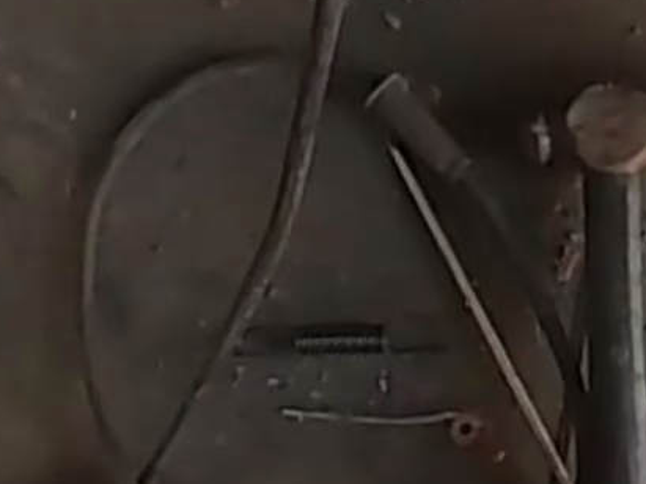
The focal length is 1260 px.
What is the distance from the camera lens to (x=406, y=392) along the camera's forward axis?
65.2 centimetres

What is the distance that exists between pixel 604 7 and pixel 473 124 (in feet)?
0.29

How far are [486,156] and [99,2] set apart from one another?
0.22m

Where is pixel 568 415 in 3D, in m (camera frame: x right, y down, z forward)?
(0.124, 0.088, 0.625)

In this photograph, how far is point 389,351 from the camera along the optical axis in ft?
2.14

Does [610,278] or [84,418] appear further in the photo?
[84,418]

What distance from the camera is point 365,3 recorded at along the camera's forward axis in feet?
2.18

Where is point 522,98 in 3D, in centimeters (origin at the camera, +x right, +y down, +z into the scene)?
(10.3, -7.4, 65.0)

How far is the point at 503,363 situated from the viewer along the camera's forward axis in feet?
2.09

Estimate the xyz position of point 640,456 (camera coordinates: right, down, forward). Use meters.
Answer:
(0.152, 0.102, 0.586)

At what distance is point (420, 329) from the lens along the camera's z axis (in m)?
0.65

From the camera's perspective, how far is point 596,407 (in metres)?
0.60

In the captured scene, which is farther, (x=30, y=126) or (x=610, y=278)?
(x=30, y=126)

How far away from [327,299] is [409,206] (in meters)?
0.06

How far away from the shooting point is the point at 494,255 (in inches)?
25.10

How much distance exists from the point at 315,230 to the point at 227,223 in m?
0.05

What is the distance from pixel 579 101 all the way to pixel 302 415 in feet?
0.70

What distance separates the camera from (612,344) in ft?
1.97

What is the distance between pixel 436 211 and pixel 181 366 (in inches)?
6.13

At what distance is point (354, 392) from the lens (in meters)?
0.66
